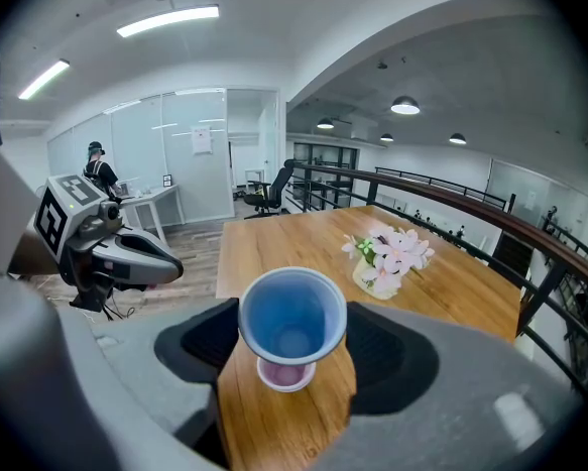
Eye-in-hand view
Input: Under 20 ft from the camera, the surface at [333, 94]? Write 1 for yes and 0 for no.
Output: 1
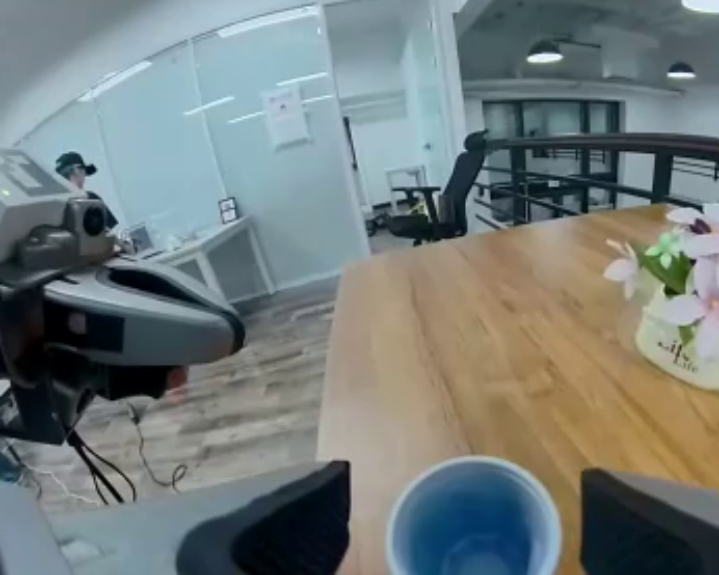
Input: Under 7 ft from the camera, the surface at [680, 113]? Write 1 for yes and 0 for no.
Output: 0
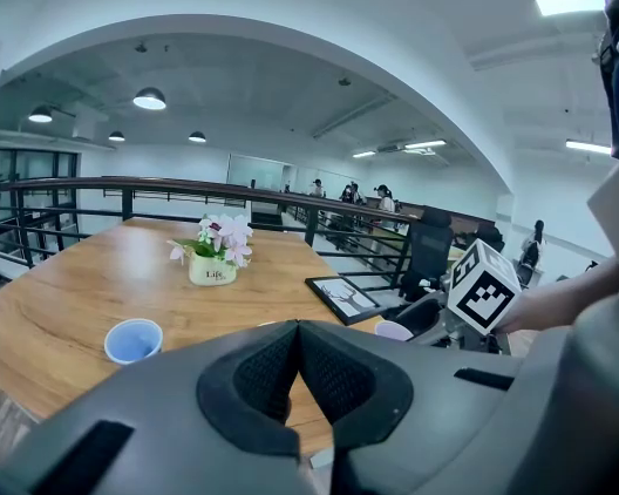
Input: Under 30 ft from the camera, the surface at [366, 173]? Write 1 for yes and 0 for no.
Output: 1
